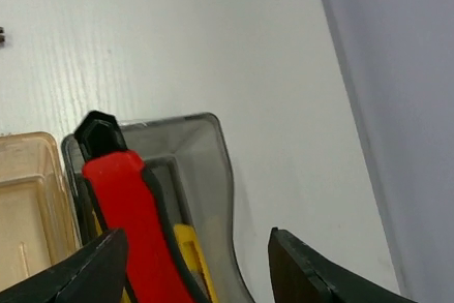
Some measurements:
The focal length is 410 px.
1. Which half of the photo would a careless crop have to discard to lose the red-handled cutter @ [153, 266], right or left?
left
2. To push the red-handled cutter @ [153, 266] off the nearer of the photo's left and right edges, which side of it do I poke, left or right?
right
